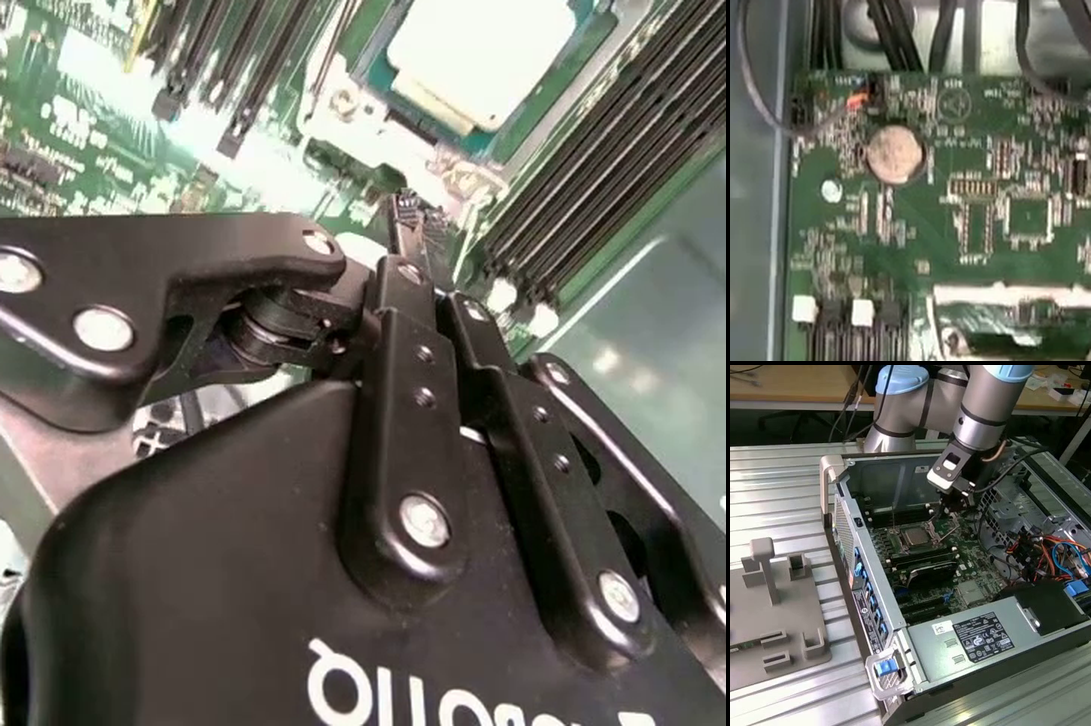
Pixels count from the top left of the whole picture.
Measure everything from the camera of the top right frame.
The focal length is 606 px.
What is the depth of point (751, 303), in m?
0.202
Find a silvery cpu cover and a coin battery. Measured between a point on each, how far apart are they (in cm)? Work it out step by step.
Silvery cpu cover: at (1019, 296), depth ≈ 21.8 cm
Coin battery: at (893, 155), depth ≈ 21.5 cm
Difference in the image plane ≈ 6.8 cm
Depth difference = 21.8 - 21.5 = 0.3 cm
Total distance = √(difference in the image plane² + depth difference²) = √(6.8² + 0.3²) = 6.8 cm
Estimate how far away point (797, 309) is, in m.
0.204
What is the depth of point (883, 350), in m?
0.218
